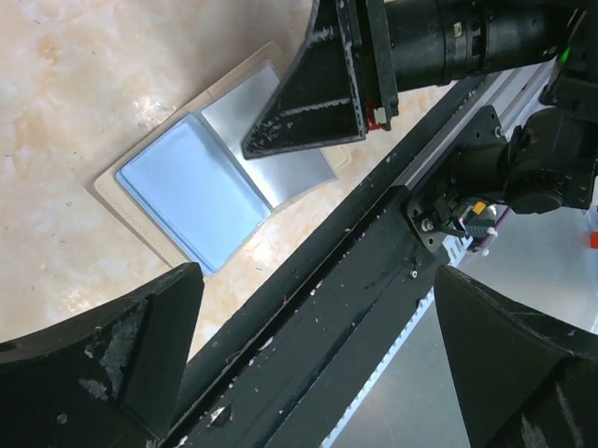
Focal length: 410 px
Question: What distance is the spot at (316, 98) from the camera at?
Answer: 244 millimeters.

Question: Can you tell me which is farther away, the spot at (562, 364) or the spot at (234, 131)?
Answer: The spot at (234, 131).

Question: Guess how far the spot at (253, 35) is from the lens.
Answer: 308 millimeters.

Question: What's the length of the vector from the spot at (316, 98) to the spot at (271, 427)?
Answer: 264 millimeters.

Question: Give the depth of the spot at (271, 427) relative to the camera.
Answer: 335 millimeters.

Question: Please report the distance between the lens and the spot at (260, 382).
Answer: 329 millimeters.

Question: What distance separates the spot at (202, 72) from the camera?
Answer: 288 millimeters.

